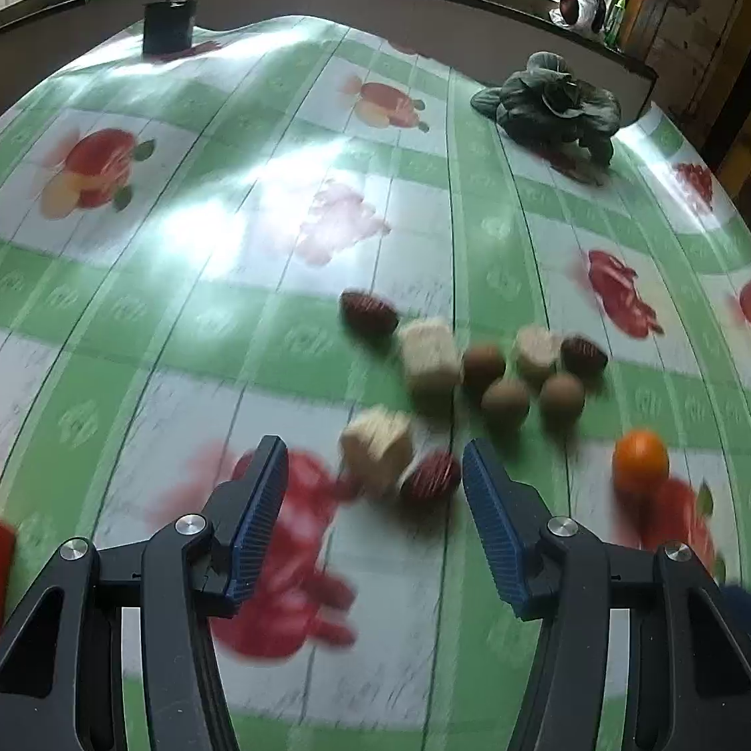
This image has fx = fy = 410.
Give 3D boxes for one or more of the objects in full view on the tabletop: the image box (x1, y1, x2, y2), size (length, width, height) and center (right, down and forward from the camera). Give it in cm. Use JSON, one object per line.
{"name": "beige nougat chunk", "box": [340, 407, 413, 494], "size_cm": [3.5, 2.8, 2.7], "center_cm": [0.6, 2.7, 16.2]}
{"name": "brown round nut", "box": [480, 378, 531, 430], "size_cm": [2.2, 1.8, 2.0], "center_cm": [5.8, 1.5, 18.4]}
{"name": "beige nougat chunk", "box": [397, 318, 461, 394], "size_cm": [3.1, 2.3, 2.5], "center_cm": [2.2, -0.6, 18.7]}
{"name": "brown round nut", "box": [539, 373, 585, 426], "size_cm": [2.1, 2.0, 2.0], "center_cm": [9.0, 1.5, 19.0]}

